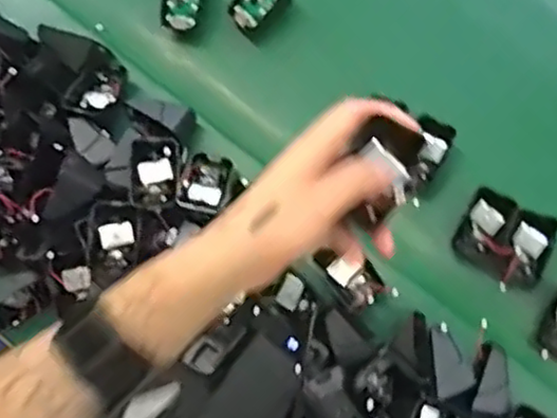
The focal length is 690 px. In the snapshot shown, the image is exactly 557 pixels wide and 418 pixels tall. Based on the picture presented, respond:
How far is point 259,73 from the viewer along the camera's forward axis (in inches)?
31.47

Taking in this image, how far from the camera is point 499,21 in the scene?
69.6 centimetres

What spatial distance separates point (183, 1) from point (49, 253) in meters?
0.302

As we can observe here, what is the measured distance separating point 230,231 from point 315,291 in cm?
26.3

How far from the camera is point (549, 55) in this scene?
0.691 metres

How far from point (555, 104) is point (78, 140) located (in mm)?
494

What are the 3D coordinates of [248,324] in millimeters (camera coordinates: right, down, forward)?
(-24, 109, 653)

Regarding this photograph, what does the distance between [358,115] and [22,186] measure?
428mm

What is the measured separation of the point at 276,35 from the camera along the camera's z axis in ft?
2.622

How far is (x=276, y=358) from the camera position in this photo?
2.107 feet

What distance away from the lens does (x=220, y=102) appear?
773mm

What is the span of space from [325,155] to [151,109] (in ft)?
1.206

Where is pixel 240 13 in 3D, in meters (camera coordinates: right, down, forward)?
(-0.035, -0.209, 0.779)

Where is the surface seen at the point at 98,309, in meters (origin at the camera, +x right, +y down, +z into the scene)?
(-0.096, 0.057, 0.402)

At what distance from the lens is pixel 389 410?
594 mm

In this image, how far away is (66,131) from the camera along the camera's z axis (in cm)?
74.0

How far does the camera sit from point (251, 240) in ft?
1.285
